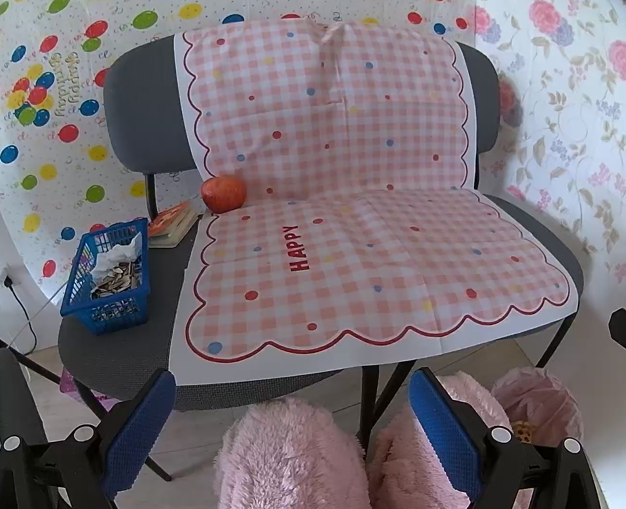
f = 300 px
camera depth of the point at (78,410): 61.1 cm.
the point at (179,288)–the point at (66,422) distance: 79.4 cm.
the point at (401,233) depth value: 41.9 cm.
